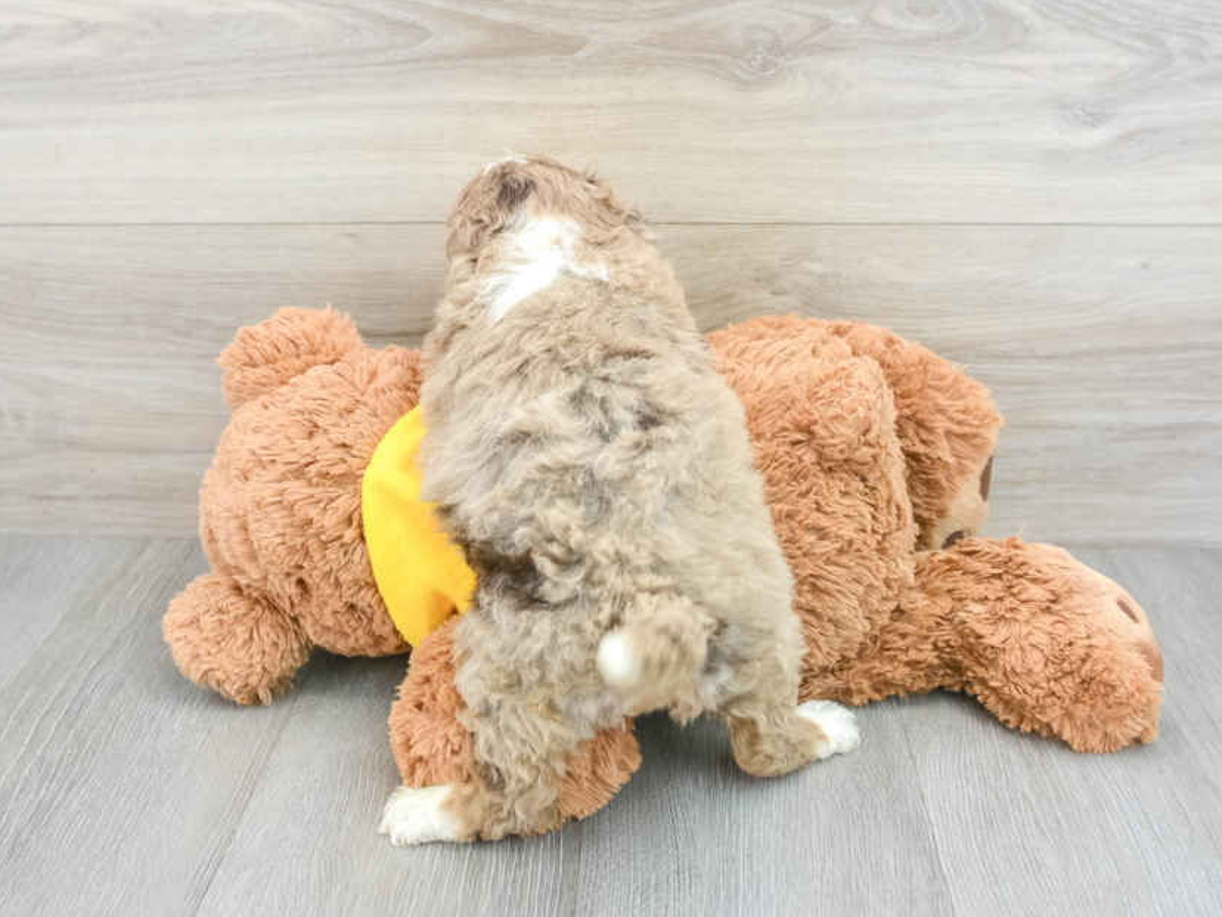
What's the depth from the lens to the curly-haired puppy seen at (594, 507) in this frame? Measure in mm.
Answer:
568mm
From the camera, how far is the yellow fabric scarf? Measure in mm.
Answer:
660mm
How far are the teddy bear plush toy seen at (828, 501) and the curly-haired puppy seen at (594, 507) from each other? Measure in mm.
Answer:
162mm
